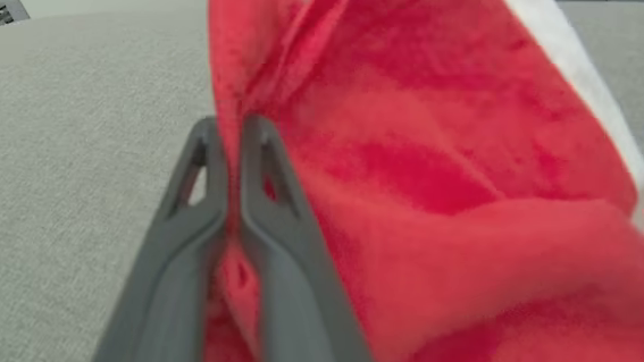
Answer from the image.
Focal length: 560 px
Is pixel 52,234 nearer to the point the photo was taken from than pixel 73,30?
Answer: Yes
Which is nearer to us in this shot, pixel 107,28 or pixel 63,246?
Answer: Pixel 63,246
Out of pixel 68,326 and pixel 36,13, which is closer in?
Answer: Pixel 68,326
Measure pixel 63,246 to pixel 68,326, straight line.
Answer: 50 millimeters
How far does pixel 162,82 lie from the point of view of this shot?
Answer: 371 millimeters
